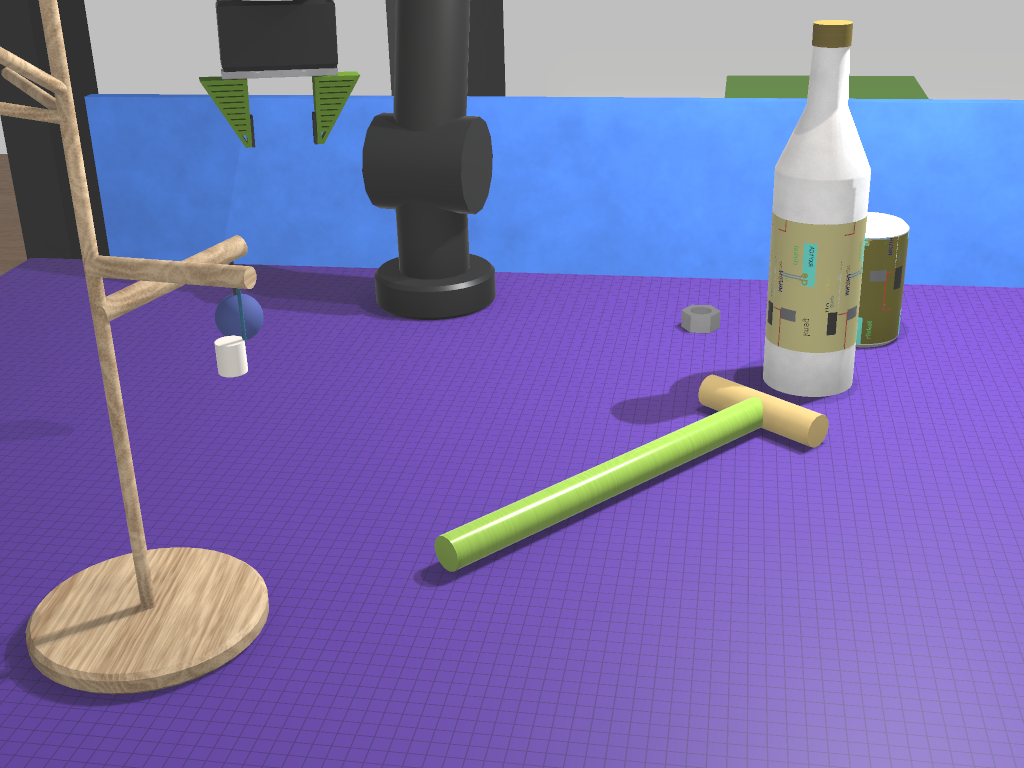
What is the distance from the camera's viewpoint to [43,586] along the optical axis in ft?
2.701

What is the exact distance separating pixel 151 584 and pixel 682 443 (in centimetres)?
39.5

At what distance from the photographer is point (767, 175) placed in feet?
4.937

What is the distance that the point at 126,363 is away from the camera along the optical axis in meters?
1.174

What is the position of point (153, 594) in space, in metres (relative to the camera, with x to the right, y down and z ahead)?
(-0.219, 0.128, 0.770)

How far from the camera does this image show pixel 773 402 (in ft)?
3.263

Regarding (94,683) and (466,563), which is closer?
(94,683)

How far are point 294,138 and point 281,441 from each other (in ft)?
2.236

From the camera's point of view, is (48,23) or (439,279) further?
(439,279)

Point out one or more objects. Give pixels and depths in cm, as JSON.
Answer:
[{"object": "nut", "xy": [700, 318], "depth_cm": 120.0}, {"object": "ball", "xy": [231, 317], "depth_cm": 76.1}]

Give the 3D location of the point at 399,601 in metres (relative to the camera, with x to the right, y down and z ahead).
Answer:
(-0.071, 0.137, 0.796)

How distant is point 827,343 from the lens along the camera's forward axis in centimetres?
104.6

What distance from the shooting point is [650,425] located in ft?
3.353

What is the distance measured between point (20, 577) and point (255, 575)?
0.541ft

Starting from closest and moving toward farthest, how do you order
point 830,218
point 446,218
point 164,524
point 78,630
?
point 78,630, point 164,524, point 830,218, point 446,218

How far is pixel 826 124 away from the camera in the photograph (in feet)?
3.251

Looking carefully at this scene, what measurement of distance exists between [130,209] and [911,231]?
3.257ft

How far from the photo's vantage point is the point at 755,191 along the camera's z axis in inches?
59.64
